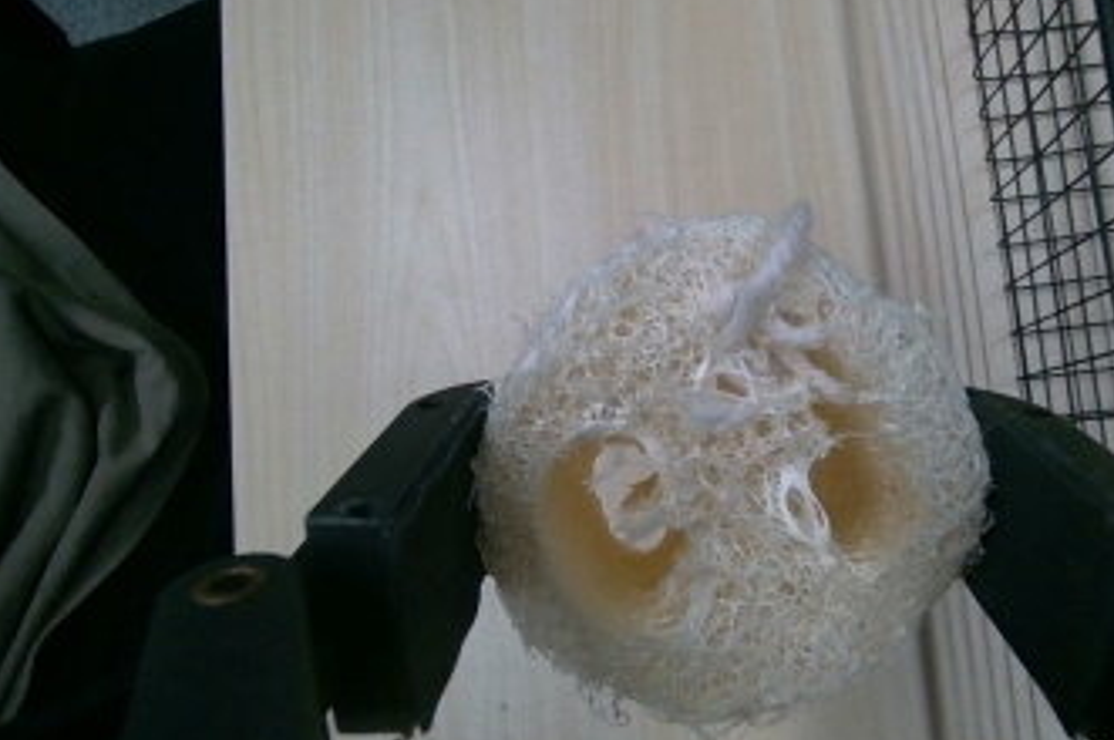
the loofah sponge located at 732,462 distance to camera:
7 cm
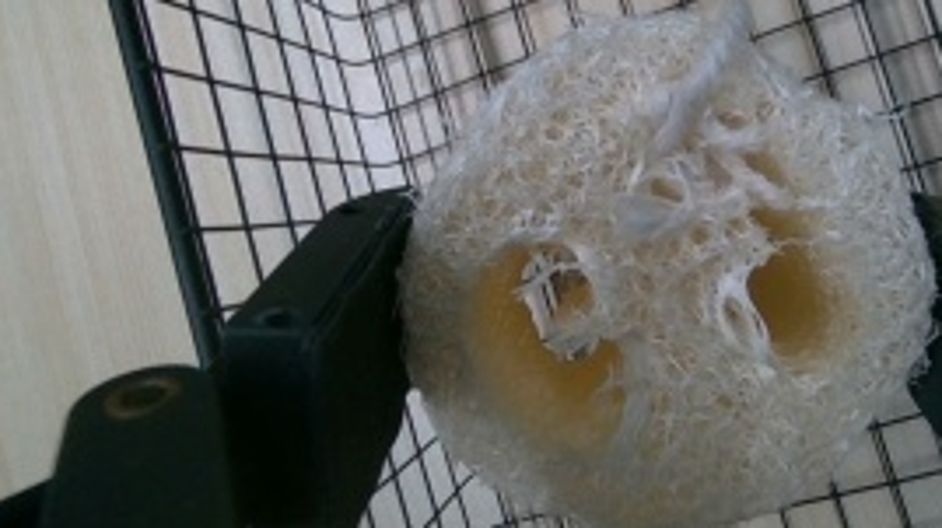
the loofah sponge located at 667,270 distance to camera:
7 cm
